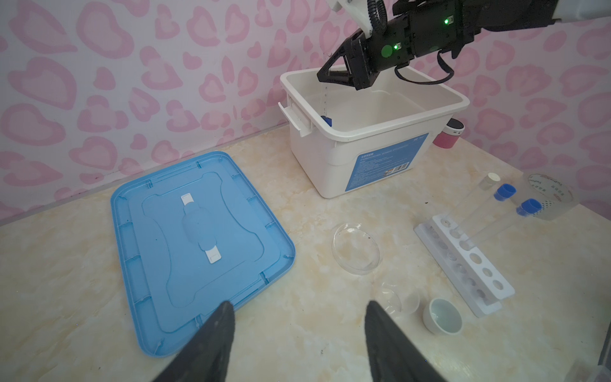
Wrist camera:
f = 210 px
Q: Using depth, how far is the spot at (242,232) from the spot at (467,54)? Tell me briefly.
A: 77.1 centimeters or so.
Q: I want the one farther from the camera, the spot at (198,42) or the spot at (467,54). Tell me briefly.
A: The spot at (467,54) is further.
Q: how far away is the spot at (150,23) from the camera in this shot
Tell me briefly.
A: Approximately 37.6 centimeters.
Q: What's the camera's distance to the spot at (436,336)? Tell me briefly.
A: Estimated at 31.0 centimeters.
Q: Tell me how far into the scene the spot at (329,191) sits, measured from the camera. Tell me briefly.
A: Depth: 44.1 centimeters.
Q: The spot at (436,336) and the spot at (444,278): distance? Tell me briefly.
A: Looks like 9.6 centimeters.
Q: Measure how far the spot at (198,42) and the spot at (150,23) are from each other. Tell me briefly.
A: ~8.1 centimeters
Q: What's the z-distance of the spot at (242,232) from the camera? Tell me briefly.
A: Close to 39.7 centimeters.
